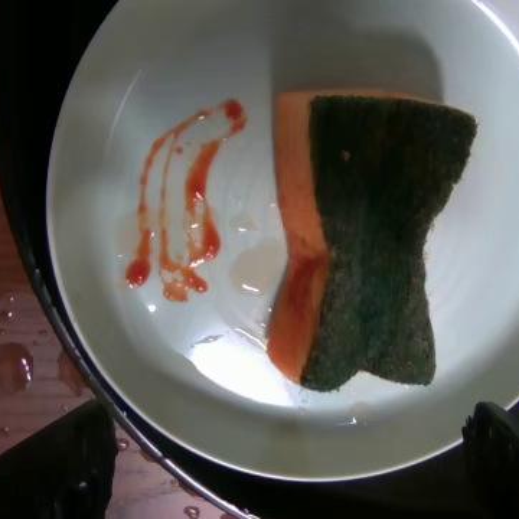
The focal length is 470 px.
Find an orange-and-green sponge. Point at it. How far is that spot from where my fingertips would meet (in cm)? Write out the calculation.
Where the fingertips would meet: at (285, 426), depth ≈ 9.5 cm
Orange-and-green sponge: at (366, 238), depth ≈ 13.5 cm
Ahead = object depth - fingertip depth = 13.5 - 9.5 = 4.0 cm
Right of the fingertips ≈ 2.3 cm
Down from the fingertips ≈ -4.0 cm
Distance = √(ahead² + right² + down²) = √(4.0² + 2.3² + (-4.0)²) = 6.1 cm
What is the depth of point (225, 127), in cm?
15.0
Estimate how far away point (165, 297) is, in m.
0.162
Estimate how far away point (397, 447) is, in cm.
18.1
